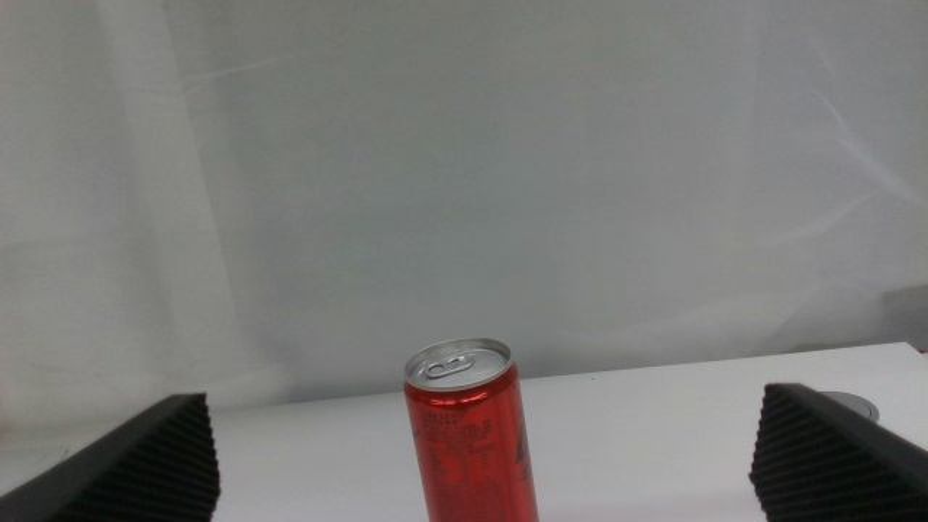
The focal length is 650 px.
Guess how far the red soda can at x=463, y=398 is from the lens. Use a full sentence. The depth of the red soda can at x=463, y=398 is 29 centimetres.
